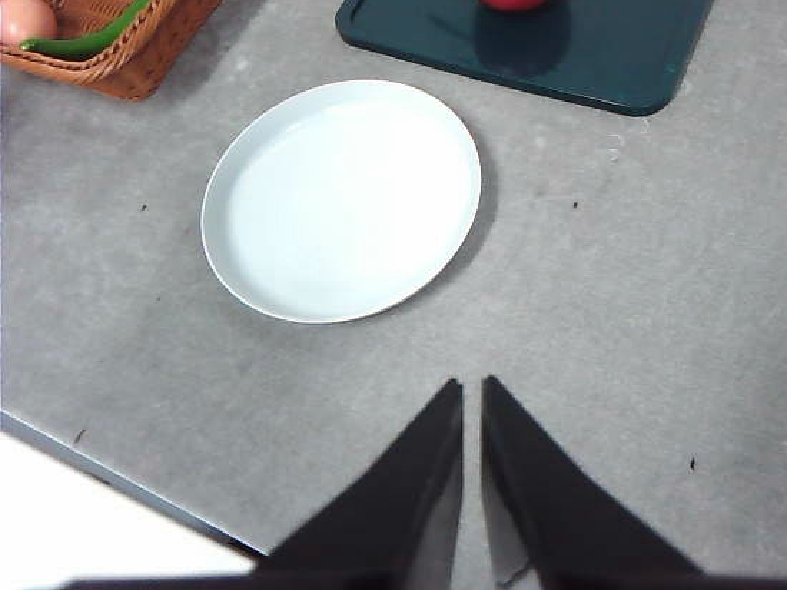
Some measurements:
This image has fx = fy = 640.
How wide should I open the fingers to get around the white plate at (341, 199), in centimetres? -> Probably around 18.5 centimetres.
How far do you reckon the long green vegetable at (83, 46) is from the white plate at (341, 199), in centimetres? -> The distance is about 24.4 centimetres.
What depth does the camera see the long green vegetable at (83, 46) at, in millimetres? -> About 490 millimetres.
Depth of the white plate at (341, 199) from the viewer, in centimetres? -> Roughly 43.4 centimetres.
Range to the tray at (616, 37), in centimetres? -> About 46.5 centimetres from the camera.
